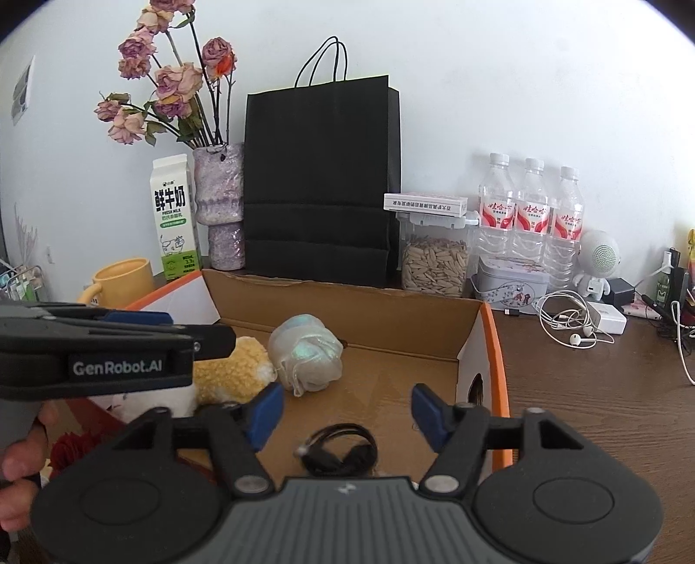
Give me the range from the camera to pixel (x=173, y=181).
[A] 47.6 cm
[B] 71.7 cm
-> [A]
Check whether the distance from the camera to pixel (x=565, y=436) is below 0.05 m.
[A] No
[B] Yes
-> [A]
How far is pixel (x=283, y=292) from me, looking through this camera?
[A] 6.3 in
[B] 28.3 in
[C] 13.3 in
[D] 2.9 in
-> [C]
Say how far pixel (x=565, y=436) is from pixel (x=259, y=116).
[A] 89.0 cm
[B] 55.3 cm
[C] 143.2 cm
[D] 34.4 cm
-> [B]
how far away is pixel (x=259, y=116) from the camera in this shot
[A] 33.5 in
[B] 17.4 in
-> [B]
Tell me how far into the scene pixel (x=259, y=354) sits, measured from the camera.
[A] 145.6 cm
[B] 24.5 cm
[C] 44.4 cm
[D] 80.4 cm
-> [B]
